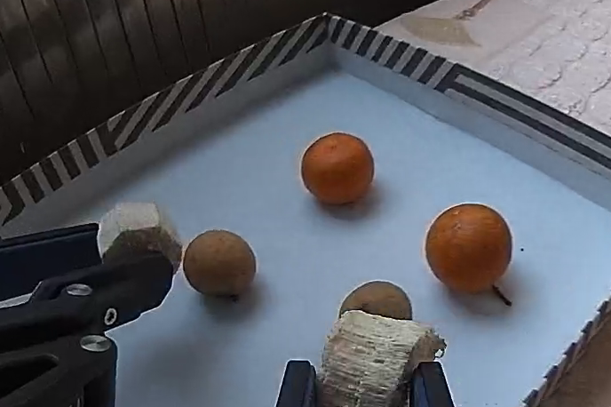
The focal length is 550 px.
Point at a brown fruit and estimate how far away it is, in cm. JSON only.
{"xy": [217, 261], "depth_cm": 19.7}
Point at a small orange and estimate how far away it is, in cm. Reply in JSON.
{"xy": [336, 169], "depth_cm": 22.7}
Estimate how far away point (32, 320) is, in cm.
10.6
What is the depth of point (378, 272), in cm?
21.7
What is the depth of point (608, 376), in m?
0.178
